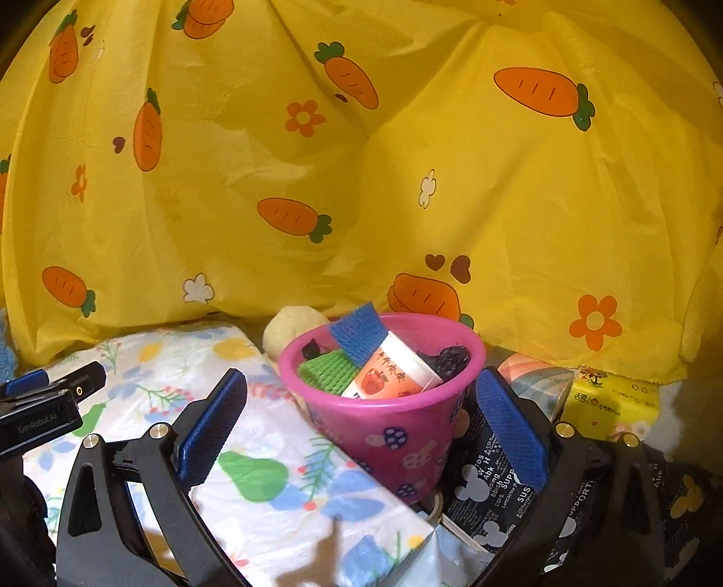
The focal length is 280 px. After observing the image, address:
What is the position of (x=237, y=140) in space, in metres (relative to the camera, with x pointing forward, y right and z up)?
(0.488, -0.260, 0.333)

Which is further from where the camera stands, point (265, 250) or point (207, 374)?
point (265, 250)

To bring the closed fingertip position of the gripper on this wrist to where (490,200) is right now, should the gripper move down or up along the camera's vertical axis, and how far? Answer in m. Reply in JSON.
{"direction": "up", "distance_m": 0.185}

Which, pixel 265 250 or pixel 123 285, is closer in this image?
pixel 123 285

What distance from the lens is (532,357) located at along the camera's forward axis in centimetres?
38.2

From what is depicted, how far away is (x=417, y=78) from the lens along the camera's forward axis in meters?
0.381

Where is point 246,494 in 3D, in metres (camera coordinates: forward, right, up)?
(0.197, -0.106, -0.186)

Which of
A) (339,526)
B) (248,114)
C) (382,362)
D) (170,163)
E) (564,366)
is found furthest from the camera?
(248,114)

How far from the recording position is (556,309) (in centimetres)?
33.6

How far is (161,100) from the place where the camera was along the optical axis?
1.091 feet

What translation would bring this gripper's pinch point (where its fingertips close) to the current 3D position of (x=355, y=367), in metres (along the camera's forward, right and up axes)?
(0.174, -0.006, -0.043)

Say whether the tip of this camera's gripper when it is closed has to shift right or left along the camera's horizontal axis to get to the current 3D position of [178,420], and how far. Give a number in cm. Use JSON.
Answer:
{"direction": "left", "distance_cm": 6.0}

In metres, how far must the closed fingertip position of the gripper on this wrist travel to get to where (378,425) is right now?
0.139

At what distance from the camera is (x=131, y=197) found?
0.337m

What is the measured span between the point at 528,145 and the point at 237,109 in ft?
1.800

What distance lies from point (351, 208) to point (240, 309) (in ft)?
1.093

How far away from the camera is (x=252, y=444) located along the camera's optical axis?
26.2 cm

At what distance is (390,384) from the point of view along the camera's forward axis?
0.784 ft

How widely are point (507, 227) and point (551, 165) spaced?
0.402 feet

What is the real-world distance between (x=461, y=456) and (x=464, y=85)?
584mm

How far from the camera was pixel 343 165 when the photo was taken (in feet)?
1.889

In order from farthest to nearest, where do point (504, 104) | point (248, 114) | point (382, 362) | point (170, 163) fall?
1. point (248, 114)
2. point (170, 163)
3. point (504, 104)
4. point (382, 362)

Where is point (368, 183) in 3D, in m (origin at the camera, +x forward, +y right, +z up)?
(0.592, 0.019, 0.253)

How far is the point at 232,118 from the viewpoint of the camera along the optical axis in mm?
463

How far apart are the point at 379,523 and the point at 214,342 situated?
413mm

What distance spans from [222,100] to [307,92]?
0.614 ft

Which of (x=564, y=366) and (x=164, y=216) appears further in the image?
(x=164, y=216)
